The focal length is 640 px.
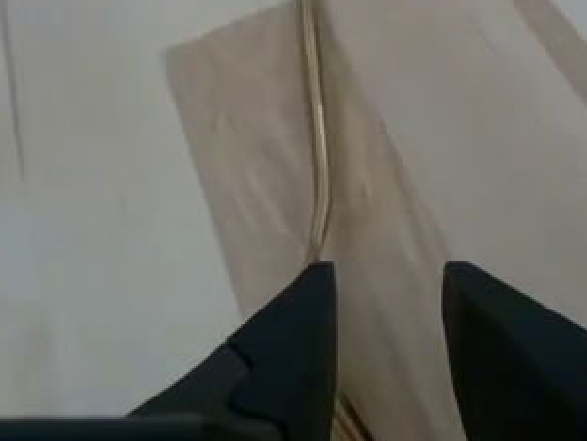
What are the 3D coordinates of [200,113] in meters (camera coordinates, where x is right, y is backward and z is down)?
(-0.023, -0.164, -0.027)

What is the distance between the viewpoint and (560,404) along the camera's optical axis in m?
0.063

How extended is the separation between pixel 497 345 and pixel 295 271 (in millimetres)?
67

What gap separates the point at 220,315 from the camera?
0.141 m

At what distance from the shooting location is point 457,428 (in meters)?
0.121

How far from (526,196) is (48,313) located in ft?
0.361

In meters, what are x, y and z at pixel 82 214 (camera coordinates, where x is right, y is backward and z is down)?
(-0.051, -0.159, -0.002)

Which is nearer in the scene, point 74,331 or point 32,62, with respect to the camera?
point 74,331

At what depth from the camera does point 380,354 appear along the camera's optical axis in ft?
0.426

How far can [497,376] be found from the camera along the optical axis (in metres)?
0.080

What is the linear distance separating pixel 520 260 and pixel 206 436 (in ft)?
0.354

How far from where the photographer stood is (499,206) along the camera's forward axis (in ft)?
0.447

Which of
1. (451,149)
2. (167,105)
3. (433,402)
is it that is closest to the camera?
(433,402)

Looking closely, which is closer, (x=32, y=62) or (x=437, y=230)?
(x=437, y=230)

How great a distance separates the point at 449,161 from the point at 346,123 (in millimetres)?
27

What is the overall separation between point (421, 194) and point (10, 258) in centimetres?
9.9

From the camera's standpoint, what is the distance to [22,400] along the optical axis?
0.470 ft

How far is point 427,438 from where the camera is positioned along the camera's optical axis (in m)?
0.122

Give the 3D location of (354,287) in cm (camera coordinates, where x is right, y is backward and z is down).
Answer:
(1.3, -13.7, 1.4)

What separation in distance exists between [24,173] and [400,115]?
0.097m

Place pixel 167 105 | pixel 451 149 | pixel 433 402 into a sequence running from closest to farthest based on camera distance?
pixel 433 402 → pixel 451 149 → pixel 167 105

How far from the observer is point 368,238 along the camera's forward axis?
0.460ft
